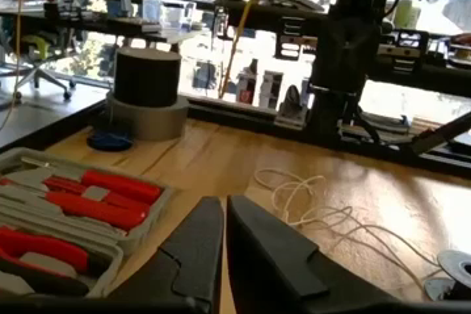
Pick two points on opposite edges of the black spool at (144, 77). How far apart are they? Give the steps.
True size ≈ 9.6 cm
Endpoints: (116, 75), (177, 80)
Apparent size = √((177 - 116)² + (80 - 75)²) = 61 px
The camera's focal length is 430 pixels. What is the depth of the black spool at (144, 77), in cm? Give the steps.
Distance = focal length × true size / apparent size = 430 × 9.6 / 61 = 67.7 cm
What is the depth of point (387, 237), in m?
0.48
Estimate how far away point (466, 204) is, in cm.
59.3
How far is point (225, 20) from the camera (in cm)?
122.2
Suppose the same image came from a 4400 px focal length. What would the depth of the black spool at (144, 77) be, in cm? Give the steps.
Distance = focal length × true size / apparent size = 4400 × 9.6 / 61 = 692.5 cm
